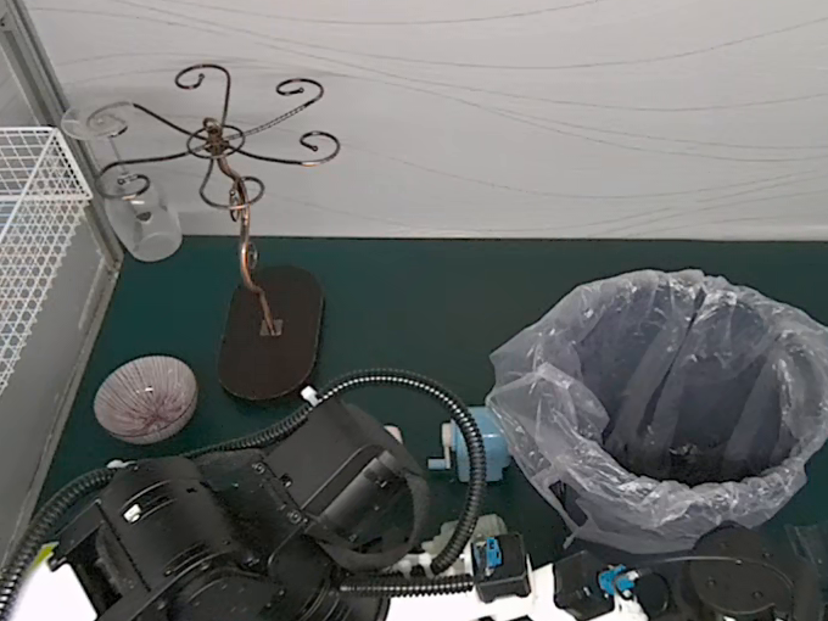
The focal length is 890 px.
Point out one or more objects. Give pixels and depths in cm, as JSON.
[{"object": "pink patterned bowl", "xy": [143, 398], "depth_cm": 104.7}, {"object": "clear glass cup", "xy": [135, 212], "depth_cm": 98.7}, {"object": "bronze mug tree stand", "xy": [274, 318], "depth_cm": 111.3}]
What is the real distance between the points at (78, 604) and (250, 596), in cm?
7.5
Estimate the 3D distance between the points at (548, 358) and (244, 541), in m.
0.37
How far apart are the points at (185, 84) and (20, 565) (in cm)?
65.6
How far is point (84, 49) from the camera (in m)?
1.03
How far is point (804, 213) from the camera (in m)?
1.25
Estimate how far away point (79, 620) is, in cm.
40.0
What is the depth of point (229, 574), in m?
0.42
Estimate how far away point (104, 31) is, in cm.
100.6
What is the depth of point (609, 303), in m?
0.78
